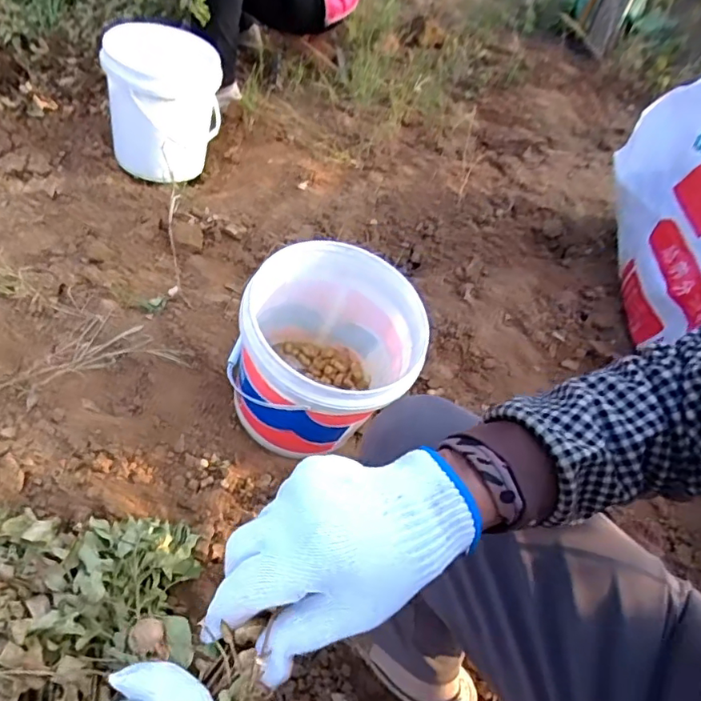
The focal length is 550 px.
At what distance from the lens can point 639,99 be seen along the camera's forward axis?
1.888 metres

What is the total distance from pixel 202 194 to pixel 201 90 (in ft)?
0.706

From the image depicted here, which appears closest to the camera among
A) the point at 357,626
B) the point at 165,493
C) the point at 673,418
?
the point at 357,626

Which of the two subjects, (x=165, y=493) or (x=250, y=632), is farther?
(x=165, y=493)

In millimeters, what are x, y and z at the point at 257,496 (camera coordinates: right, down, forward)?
(-143, 222, 803)

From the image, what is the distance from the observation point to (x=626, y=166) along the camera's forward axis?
1.139m

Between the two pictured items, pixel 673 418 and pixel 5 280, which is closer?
pixel 673 418

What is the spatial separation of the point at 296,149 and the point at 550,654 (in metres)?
1.224

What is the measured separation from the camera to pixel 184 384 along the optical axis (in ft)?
2.966

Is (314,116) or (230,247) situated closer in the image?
(230,247)

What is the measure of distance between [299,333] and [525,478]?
0.677 m

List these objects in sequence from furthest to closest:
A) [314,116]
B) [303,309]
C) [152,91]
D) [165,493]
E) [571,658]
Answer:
[314,116] > [152,91] > [303,309] > [165,493] > [571,658]

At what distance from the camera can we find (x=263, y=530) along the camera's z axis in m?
0.272

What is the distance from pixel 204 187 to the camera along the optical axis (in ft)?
4.284

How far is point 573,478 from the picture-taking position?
1.076 feet

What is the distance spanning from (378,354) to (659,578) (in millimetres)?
538

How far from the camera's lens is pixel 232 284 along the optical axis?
114.3 cm

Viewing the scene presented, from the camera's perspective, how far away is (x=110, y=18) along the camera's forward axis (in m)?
1.375

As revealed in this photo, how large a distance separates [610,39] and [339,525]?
244.9 centimetres

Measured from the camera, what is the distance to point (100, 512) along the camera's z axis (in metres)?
0.704

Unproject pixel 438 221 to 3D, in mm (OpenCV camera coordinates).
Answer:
(185, -280, 1260)

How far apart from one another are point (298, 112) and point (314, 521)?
1.357m

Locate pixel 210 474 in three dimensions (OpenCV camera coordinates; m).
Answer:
(-0.213, 0.188, 0.801)
